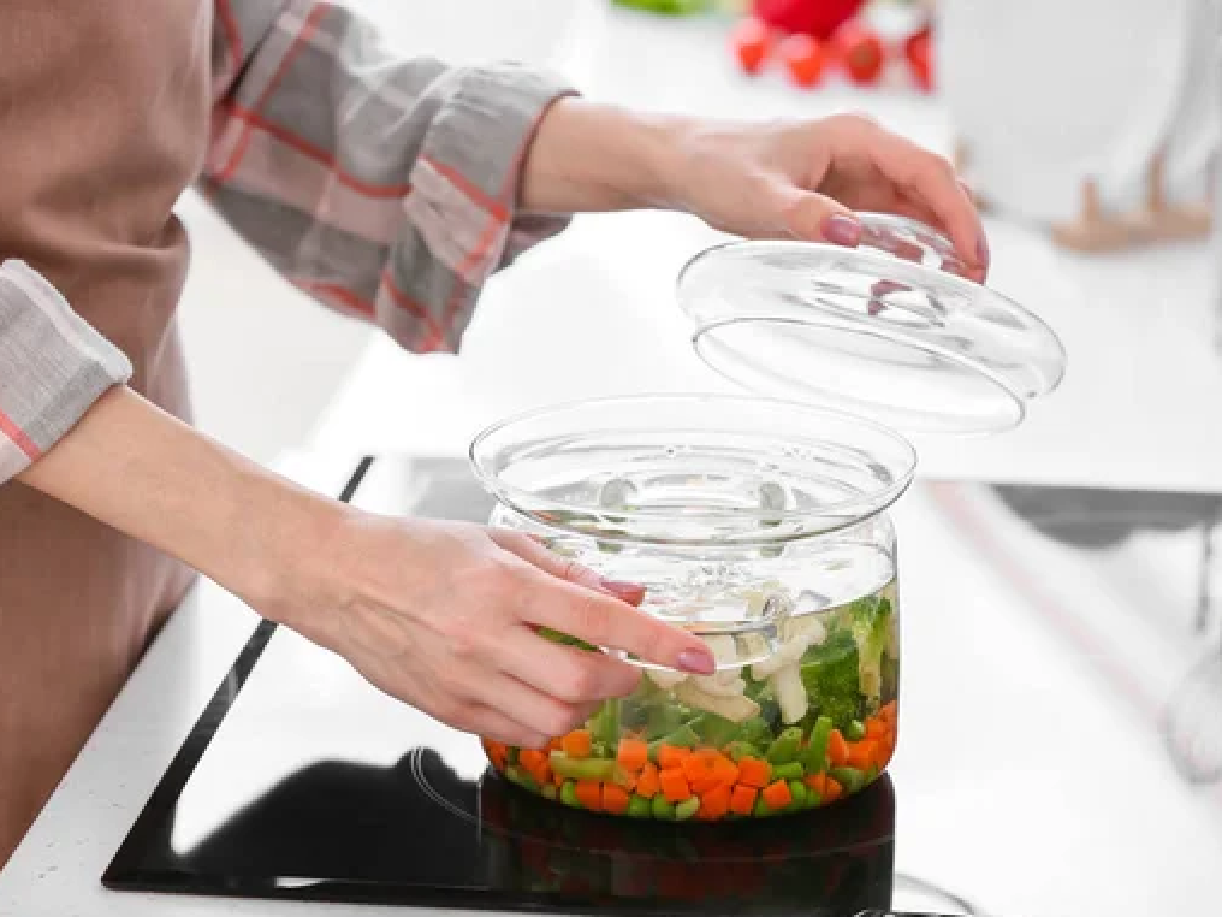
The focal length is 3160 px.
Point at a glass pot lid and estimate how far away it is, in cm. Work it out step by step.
Location: (871, 330)
Endpoints: (679, 287), (1059, 369)
Size in the image = √((1059 − 679)² + (369 − 287)²) = 389 px
True size ≈ 17.0 cm
Depth = focal length × true size / size in the image = 3160 × 17.0 / 389 = 138.1 cm
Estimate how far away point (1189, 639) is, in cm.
156.8
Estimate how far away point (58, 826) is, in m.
1.365
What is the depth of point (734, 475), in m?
1.459
